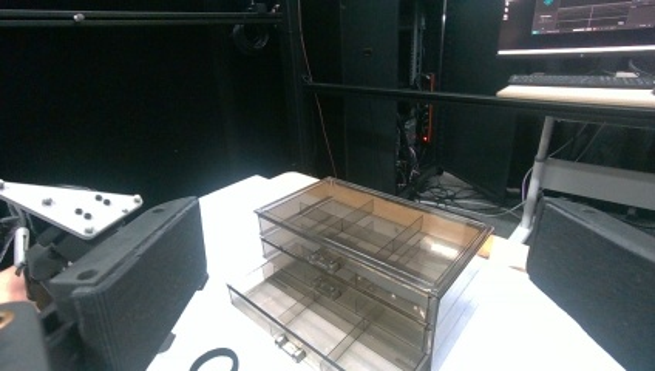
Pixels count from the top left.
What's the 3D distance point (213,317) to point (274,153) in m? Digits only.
1.25
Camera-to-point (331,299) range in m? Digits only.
0.35
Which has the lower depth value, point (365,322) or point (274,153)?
point (365,322)
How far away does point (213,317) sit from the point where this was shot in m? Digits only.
0.38
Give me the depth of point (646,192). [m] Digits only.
1.34
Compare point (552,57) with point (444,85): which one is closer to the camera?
point (552,57)
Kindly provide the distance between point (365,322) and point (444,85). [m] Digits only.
2.03
